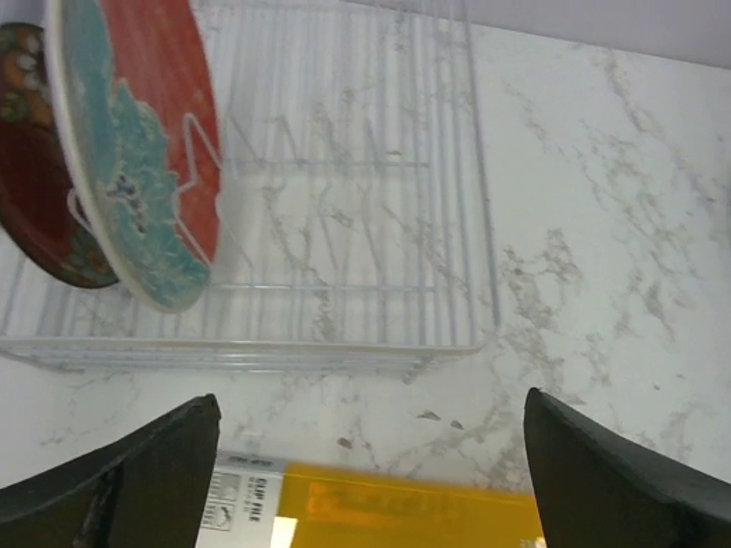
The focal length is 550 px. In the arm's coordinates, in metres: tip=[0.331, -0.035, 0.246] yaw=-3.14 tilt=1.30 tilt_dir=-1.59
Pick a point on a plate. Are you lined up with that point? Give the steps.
Plate: pixel (6, 109)
Going straight down, the gripper lands at: (349, 507)
Offset right in the image ~ -0.202 m
Offset up in the image ~ 0.202 m
Image right, in the arm's axes = (cos(yaw), sin(yaw)) = (cos(-3.14), sin(-3.14)) = (-1.000, -0.002)
Image up, in the arm's axes = (-sin(yaw), cos(yaw)) = (0.002, -1.000)
Move = offset right * image right + offset up * image up = -0.202 * (-1.000, -0.002) + 0.202 * (0.002, -1.000) = (0.202, -0.202) m
New position = tip + move = (0.331, -0.035) + (0.202, -0.202) = (0.533, -0.237) m
Length of the move = sqrt(0.202**2 + (-0.202)**2) = 0.286 m
Lined up (within 0.02 m)? 0.286 >= 0.02, so no
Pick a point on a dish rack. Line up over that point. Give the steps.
Dish rack: pixel (354, 264)
Going straight down, the gripper lands at: (349, 507)
Offset right in the image ~ 0.001 m
Offset up in the image ~ 0.183 m
Image right, in the arm's axes = (cos(yaw), sin(yaw)) = (cos(-3.14), sin(-3.14)) = (-1.000, -0.002)
Image up, in the arm's axes = (-sin(yaw), cos(yaw)) = (0.002, -1.000)
Move = offset right * image right + offset up * image up = 0.001 * (-1.000, -0.002) + 0.183 * (0.002, -1.000) = (-0.001, -0.183) m
New position = tip + move = (0.331, -0.035) + (-0.001, -0.183) = (0.330, -0.218) m
Length of the move = sqrt((-0.001)**2 + (-0.183)**2) = 0.183 m
Already lined up (within 0.02 m)? 0.183 >= 0.02, so no
